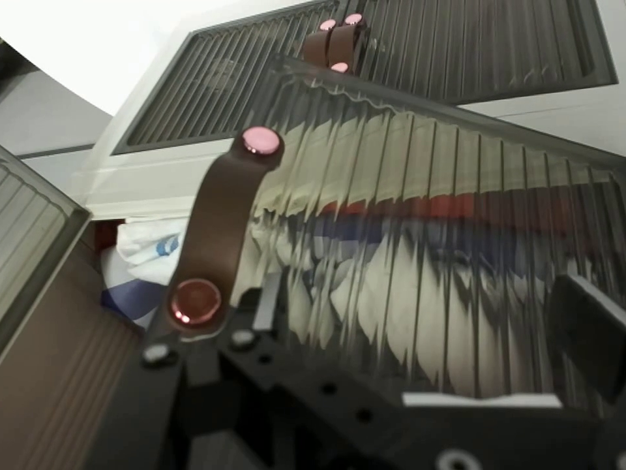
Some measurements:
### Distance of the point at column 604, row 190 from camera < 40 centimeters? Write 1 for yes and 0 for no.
1

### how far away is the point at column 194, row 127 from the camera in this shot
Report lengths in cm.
~42.2 centimeters

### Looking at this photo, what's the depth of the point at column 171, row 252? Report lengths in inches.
~14.1 inches

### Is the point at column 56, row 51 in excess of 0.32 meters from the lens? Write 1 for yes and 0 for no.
1

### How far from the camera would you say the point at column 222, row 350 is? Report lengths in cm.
~11.4 centimeters

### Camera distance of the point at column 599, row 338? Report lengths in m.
~0.129 meters

